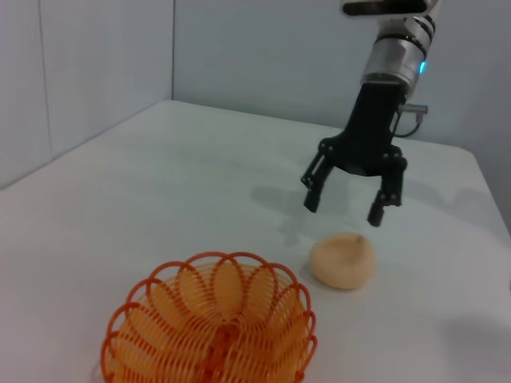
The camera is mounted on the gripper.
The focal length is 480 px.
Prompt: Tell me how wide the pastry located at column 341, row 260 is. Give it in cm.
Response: Approximately 6.3 cm

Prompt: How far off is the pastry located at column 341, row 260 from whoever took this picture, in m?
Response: Approximately 0.455 m

